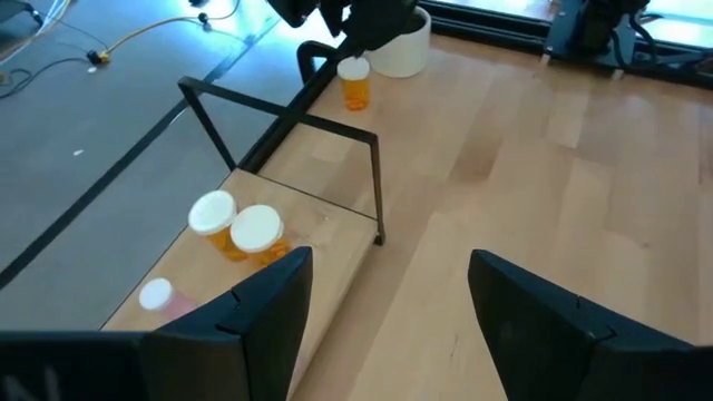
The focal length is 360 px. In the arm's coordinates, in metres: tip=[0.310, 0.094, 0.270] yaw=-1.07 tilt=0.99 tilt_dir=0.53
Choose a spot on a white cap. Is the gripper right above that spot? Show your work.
White cap: at (256, 230)
Where the gripper would land: below the picture
Error right in the picture ≈ -0.110 m
Error up in the picture ≈ 0.124 m
Picture right, in the arm's axes = (cos(yaw), sin(yaw)) = (cos(-1.07), sin(-1.07)) = (0.480, -0.877)
Picture up, in the arm's axes = (-sin(yaw), cos(yaw)) = (0.877, 0.480)
Move = error right × picture right + error up × picture up = -0.110 × (0.480, -0.877) + 0.124 × (0.877, 0.480) = (0.056, 0.156) m
Target = tip + move = (0.310, 0.094) + (0.056, 0.156) = (0.366, 0.250) m
Length of the move = √(0.056² + 0.156²) = 0.166 m
Lined up (within 0.02 m)? 0.166 ≥ 0.02, so no
